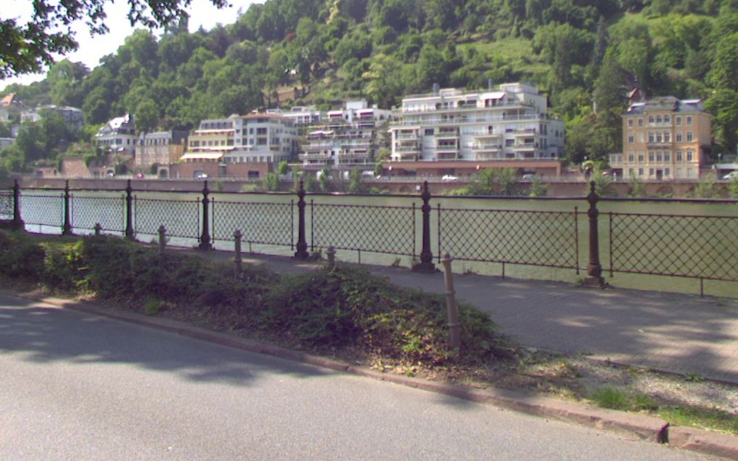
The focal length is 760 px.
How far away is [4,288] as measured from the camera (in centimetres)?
1017

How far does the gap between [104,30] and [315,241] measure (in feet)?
46.5

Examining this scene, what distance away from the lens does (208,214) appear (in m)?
14.3

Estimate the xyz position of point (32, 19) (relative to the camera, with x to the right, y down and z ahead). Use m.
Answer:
(-12.40, -7.52, 26.50)

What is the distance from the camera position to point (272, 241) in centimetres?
1322

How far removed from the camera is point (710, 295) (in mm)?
9112

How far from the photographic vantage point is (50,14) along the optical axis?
81.4 ft

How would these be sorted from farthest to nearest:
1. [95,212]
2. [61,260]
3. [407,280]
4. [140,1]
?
[140,1]
[95,212]
[407,280]
[61,260]

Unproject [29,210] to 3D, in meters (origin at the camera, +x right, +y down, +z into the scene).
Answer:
(-8.42, -0.47, 18.26)

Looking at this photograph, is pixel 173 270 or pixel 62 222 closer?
pixel 173 270

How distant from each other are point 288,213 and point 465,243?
3.36 m

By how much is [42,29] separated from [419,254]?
71.6 feet

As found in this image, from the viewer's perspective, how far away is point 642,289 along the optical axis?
31.2 feet

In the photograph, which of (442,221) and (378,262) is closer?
(442,221)

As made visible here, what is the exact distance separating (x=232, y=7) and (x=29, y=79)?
13604mm

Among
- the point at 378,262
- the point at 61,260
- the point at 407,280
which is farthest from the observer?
the point at 378,262

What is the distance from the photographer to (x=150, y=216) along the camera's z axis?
1528 cm

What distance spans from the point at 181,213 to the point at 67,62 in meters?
16.8

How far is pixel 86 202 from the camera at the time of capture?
16745 mm

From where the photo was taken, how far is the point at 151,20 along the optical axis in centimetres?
2270

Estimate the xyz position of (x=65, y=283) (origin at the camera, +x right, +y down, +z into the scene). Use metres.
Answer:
(-3.92, 0.67, 9.65)

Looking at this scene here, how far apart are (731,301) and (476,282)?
3.02 metres
